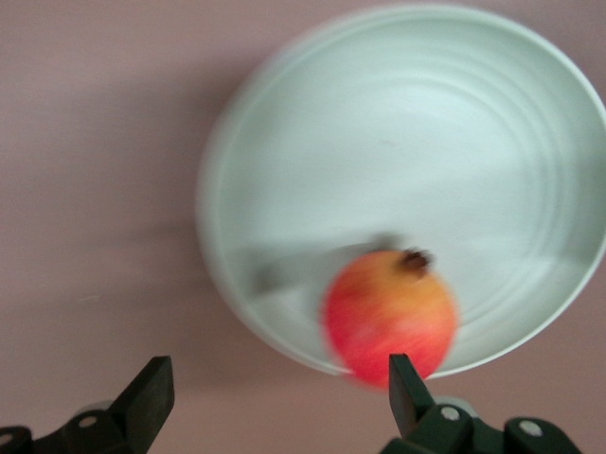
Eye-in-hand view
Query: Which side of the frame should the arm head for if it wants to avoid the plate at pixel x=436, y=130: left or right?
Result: left
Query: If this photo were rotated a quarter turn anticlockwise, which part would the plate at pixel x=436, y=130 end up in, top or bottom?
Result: top
